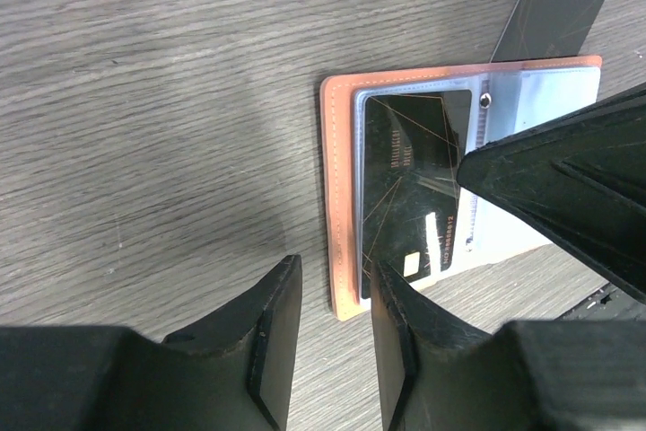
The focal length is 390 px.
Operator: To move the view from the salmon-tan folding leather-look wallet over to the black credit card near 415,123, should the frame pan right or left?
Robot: Left
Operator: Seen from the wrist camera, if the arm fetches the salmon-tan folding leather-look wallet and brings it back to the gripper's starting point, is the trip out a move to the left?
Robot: No
